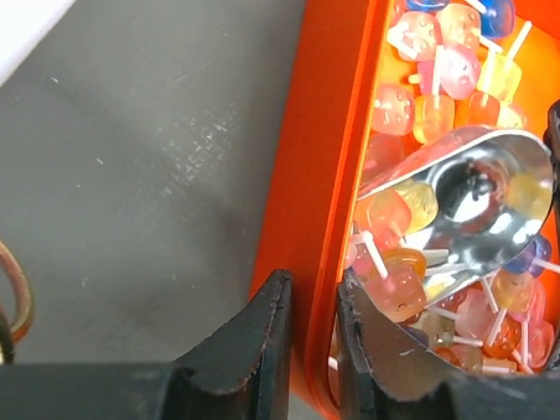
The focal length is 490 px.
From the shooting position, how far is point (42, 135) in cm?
15.6

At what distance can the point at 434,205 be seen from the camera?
18.9cm

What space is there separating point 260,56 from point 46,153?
83 millimetres

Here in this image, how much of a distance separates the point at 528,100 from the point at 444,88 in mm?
59

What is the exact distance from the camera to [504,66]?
0.22 m

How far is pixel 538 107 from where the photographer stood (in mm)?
240

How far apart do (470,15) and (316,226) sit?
0.14 meters

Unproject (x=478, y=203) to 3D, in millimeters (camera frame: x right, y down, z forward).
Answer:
(81, -3, 192)

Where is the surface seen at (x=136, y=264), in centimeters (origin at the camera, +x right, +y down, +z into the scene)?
(-4.8, 1.9, 16.8)

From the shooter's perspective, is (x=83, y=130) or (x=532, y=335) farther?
(x=532, y=335)

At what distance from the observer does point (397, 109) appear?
0.20 metres

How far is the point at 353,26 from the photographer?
0.475ft

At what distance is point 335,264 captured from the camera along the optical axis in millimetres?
130

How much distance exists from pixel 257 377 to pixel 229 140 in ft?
0.40

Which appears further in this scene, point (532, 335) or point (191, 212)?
point (532, 335)

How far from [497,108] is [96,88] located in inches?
6.61

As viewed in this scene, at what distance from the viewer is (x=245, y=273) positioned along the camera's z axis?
184mm

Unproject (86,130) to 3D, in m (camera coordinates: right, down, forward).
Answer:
(-0.063, -0.026, 0.161)

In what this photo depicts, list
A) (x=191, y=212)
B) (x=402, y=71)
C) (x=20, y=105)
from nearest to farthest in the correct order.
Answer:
(x=20, y=105), (x=191, y=212), (x=402, y=71)

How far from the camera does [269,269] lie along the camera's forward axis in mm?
168

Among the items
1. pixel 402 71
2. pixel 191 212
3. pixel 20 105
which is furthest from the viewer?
pixel 402 71

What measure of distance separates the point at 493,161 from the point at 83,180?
150mm
